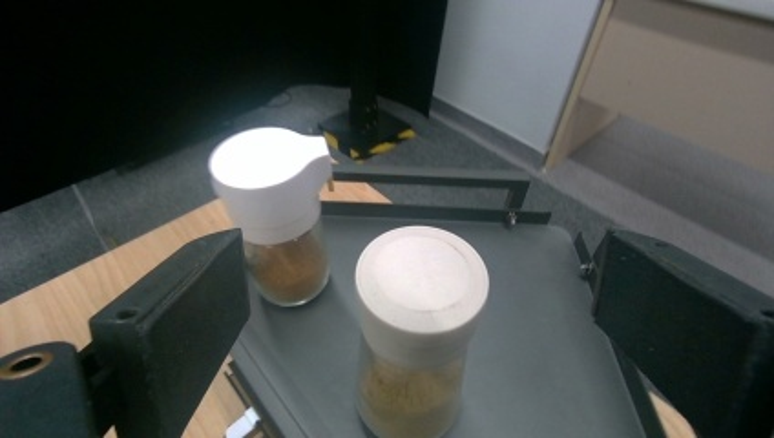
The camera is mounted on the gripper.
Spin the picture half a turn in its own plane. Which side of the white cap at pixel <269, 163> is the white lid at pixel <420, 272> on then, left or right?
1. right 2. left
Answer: 2
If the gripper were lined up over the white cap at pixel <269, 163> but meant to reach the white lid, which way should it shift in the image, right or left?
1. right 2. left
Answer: 1
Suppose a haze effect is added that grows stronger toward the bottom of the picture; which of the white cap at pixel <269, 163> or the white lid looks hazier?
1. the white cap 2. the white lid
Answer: 2
